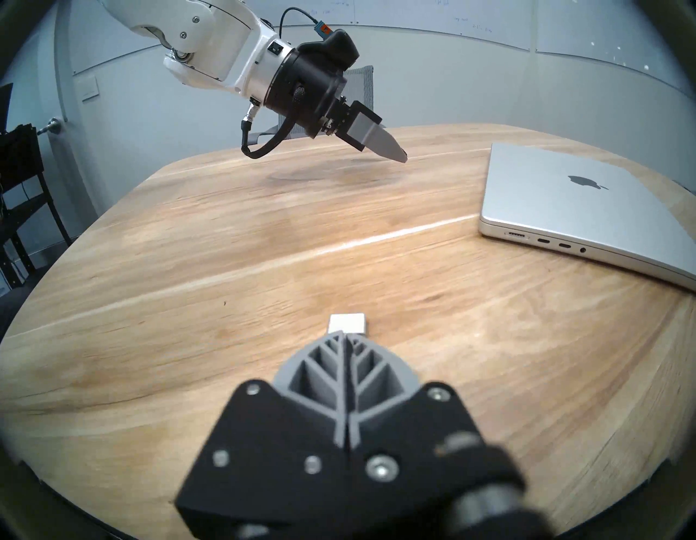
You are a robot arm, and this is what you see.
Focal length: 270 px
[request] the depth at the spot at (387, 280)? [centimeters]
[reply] Approx. 15.8 cm.
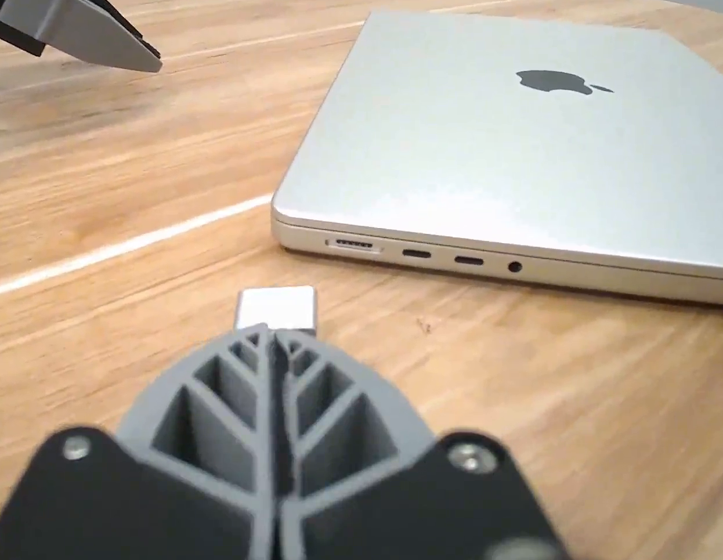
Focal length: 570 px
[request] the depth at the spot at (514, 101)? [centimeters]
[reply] Approx. 25.9 cm.
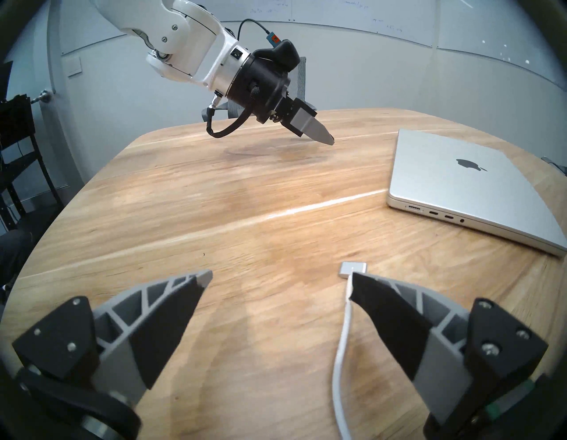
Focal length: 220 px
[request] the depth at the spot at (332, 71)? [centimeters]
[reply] Approx. 185.9 cm.
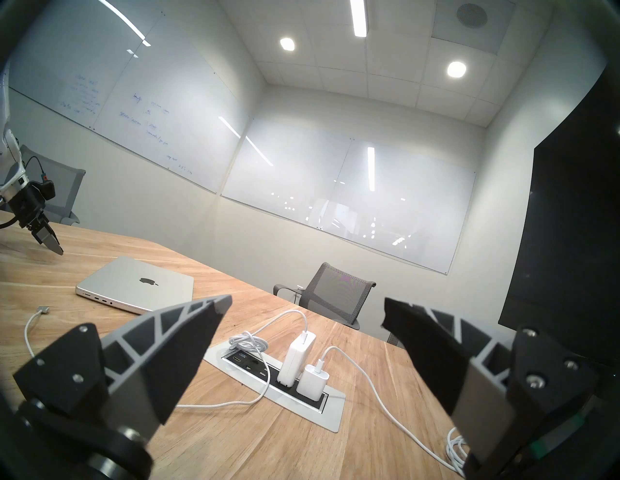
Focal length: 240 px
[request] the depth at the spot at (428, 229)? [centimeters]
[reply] Approx. 261.7 cm.
